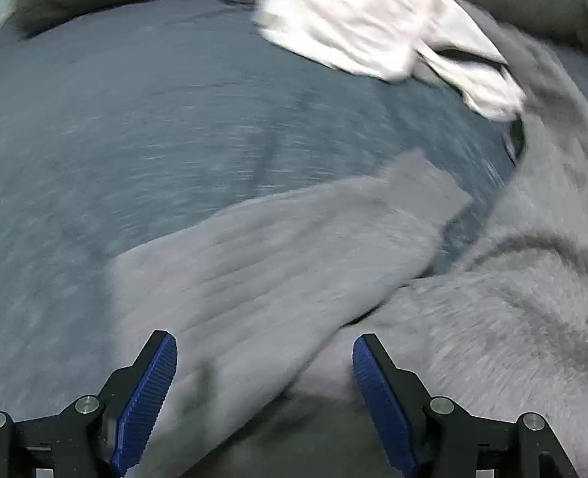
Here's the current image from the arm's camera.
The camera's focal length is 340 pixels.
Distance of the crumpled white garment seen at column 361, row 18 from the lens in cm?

39.8 cm.

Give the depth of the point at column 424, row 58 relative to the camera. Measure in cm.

41.4 cm.

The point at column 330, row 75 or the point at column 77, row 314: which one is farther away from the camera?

The point at column 330, row 75.

